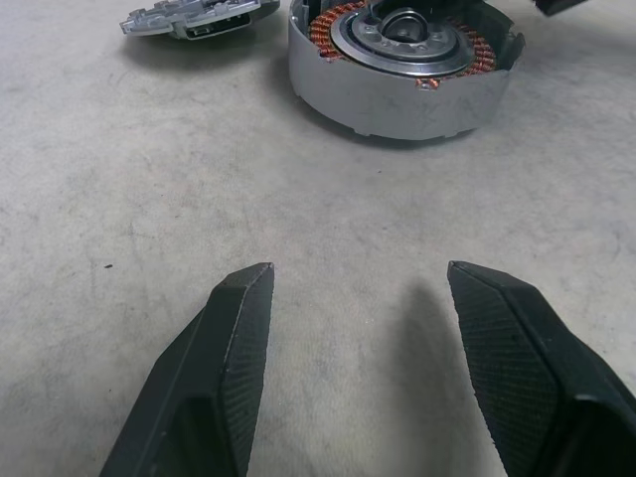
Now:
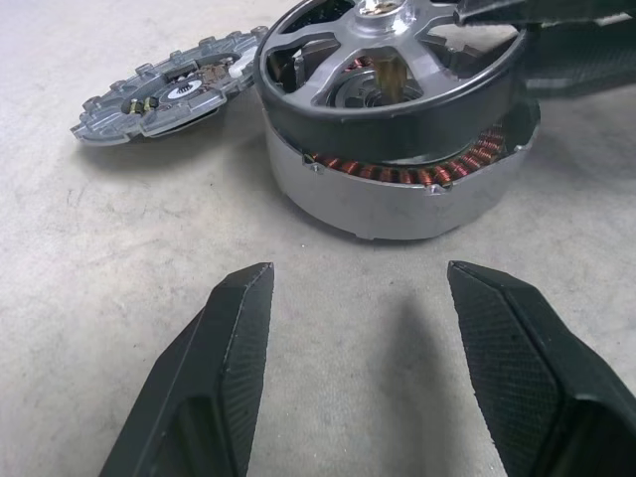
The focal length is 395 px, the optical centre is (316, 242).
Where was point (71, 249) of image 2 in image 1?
[107, 116]
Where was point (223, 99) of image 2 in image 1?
[257, 5]
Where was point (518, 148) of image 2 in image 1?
[503, 71]
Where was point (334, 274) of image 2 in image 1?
[331, 160]
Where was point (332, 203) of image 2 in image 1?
[338, 95]
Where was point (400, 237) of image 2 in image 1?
[392, 134]
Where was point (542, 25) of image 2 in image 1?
out of view
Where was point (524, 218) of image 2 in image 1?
[501, 143]
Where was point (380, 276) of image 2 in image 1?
[369, 166]
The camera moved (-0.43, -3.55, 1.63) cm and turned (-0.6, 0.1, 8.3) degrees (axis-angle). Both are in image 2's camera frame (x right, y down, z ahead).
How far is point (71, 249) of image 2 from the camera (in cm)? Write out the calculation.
In image 1: (107, 116)
Lens distortion: small
Without the rotation = (107, 116) rotated by (0.6, -0.1, -8.3) degrees = (89, 143)
Disparity in y = 143 − 249 = -106 px
Pixels from centre = 143 − 242 = -99 px
Depth = (focal length × move down − pixels from centre × move ahead) ÷ disparity = (395 × (-3.55) − (-99) × 1.63) ÷ (-106) = (-1402.25 − (-161.37)) ÷ (-106) = -1240.88 ÷ (-106) = 11.7 cm
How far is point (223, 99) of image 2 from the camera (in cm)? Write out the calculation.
In image 1: (257, 5)
Lens distortion: small
Without the rotation = (257, 5) rotated by (0.6, -0.1, -8.3) degrees = (222, 10)
Disparity in y = 10 − 99 = -89 px
Pixels from centre = 10 − 242 = -232 px
Depth = (focal length × move down − pixels from centre × move ahead) ÷ disparity = (395 × (-3.55) − (-232) × 1.63) ÷ (-89) = (-1402.25 − (-378.16)) ÷ (-89) = -1024.09 ÷ (-89) = 11.5 cm
